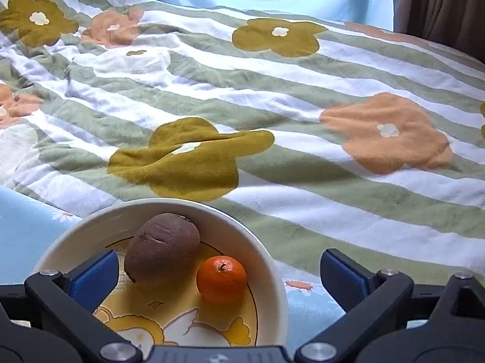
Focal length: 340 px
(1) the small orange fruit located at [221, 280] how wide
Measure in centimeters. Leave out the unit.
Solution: 3.7
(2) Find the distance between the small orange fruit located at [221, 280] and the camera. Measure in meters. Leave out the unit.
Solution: 0.235
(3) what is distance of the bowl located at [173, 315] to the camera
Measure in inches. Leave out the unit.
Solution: 9.5
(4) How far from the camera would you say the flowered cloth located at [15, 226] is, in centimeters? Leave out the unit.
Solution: 31.6
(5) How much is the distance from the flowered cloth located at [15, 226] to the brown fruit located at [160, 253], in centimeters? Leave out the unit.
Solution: 18.8
